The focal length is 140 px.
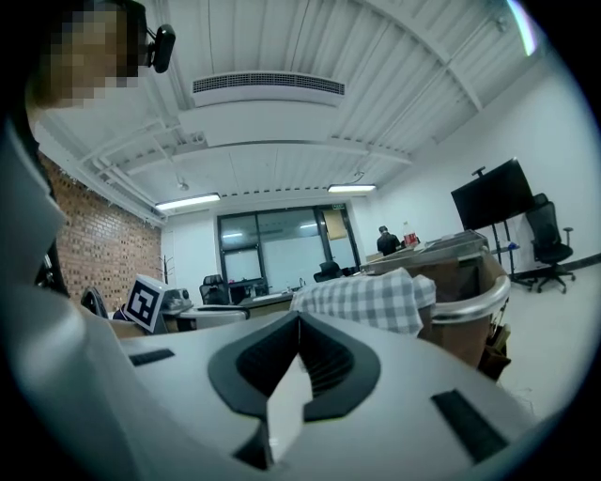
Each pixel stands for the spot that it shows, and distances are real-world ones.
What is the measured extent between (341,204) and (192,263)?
403.8 centimetres

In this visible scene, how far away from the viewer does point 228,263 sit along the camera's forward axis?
10.237 feet

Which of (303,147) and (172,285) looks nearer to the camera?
(303,147)

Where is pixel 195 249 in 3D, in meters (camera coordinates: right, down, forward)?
(-2.294, 0.234, 2.704)

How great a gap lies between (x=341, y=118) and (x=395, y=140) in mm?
1330

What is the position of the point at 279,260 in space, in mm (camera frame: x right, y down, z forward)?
(-506, 529, 3372)

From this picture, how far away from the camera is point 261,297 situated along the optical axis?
210.7 cm

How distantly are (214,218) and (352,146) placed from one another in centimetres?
323.1

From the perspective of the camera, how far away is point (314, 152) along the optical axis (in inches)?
88.42

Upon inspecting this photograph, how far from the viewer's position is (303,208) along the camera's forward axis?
3806 millimetres

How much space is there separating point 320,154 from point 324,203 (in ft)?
5.339

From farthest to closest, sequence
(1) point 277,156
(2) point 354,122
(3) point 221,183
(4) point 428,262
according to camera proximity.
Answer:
(3) point 221,183 → (1) point 277,156 → (2) point 354,122 → (4) point 428,262

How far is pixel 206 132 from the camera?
1.105m

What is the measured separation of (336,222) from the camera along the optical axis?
3791mm

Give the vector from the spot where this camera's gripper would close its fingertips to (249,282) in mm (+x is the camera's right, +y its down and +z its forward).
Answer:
(-1157, 940, 2952)

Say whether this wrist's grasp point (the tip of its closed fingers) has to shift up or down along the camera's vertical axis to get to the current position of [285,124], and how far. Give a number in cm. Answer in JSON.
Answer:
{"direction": "up", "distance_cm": 129.9}

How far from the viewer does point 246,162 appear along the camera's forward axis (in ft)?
6.986

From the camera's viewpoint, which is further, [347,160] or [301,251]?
[301,251]

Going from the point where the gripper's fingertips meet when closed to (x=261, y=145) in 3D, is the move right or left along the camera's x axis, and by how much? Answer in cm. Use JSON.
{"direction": "left", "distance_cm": 51.4}

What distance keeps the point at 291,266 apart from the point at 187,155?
9.670ft

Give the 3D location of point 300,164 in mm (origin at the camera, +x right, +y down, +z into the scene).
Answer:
(11, -1398, 2506)

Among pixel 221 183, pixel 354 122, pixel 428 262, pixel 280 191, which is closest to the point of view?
pixel 428 262

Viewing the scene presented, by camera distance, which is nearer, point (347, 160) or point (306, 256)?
point (347, 160)

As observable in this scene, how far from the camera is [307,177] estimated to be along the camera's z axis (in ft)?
9.662

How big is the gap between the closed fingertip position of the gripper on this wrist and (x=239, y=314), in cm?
15.7

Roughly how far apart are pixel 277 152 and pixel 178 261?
3022 millimetres

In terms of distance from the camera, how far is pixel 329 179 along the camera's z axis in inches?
126.17
